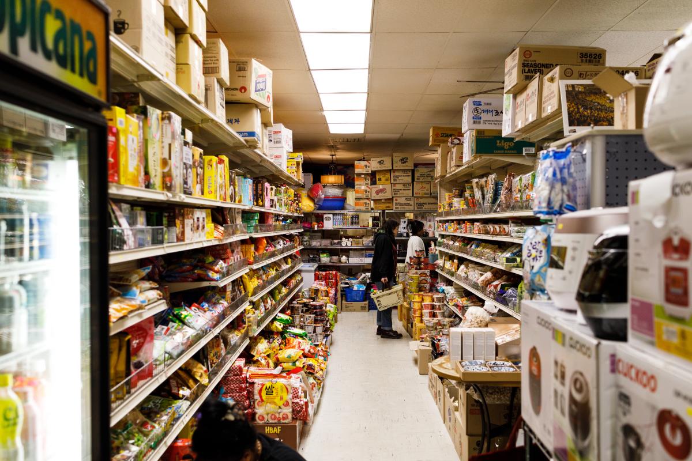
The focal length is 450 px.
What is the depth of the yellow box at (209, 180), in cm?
306.4
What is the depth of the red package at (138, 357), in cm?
206.6
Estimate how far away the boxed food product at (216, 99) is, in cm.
308.4
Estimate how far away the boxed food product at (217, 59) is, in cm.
315.2
